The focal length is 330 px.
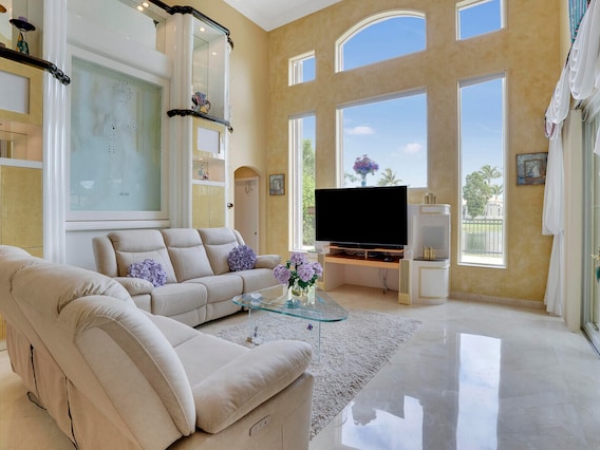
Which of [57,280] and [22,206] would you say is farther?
[22,206]

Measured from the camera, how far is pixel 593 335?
123 inches

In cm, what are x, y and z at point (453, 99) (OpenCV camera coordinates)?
(229, -187, 496)

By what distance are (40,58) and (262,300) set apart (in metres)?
3.29

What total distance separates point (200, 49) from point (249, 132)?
5.65ft

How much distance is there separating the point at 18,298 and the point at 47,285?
0.27 meters

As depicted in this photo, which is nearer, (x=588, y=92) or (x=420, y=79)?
(x=588, y=92)

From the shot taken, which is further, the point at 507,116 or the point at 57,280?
the point at 507,116

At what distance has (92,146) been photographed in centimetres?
414

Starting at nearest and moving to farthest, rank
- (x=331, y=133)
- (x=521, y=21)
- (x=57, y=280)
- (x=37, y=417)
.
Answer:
(x=57, y=280) < (x=37, y=417) < (x=521, y=21) < (x=331, y=133)

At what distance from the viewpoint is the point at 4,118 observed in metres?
3.08

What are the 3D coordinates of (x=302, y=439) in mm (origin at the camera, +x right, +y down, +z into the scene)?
(11, 956, 1467)

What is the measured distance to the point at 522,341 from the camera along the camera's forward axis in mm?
3208

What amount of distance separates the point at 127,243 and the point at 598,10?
168 inches

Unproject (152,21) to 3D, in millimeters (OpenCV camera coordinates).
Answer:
(-2153, -2967, 4777)

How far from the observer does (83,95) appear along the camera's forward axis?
4038 millimetres

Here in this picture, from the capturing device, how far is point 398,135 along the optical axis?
18.1 feet

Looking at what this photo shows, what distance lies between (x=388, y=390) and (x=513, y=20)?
16.7 ft

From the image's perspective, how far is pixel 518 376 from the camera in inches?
99.1

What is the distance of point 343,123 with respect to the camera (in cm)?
609

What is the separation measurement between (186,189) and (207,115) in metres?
1.21

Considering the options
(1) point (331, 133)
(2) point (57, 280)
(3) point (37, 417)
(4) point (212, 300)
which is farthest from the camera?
(1) point (331, 133)

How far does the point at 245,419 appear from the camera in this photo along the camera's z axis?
119 centimetres
